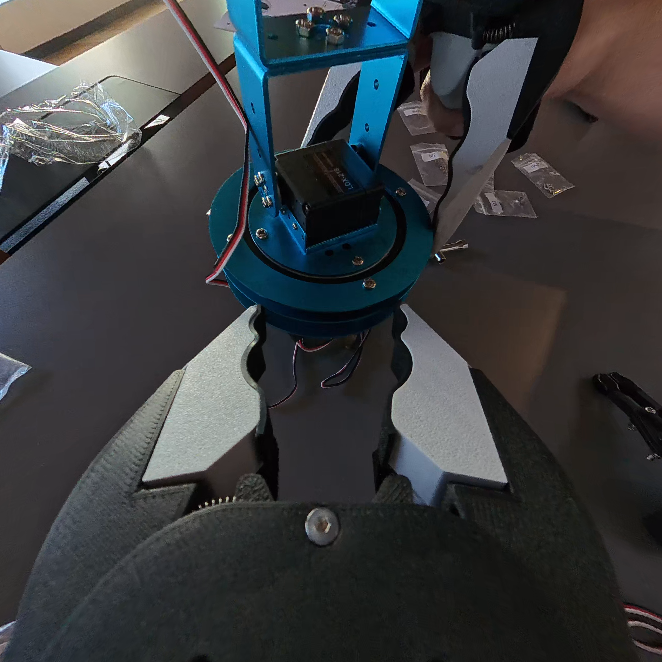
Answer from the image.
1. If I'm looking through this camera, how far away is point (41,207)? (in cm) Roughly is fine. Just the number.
24
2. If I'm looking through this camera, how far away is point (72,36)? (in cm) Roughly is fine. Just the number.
243
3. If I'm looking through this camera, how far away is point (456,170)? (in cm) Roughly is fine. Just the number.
14
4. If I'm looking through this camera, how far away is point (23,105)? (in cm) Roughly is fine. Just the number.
30
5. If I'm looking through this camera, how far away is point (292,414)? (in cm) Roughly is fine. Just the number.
18
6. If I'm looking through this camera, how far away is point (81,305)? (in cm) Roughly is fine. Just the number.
20
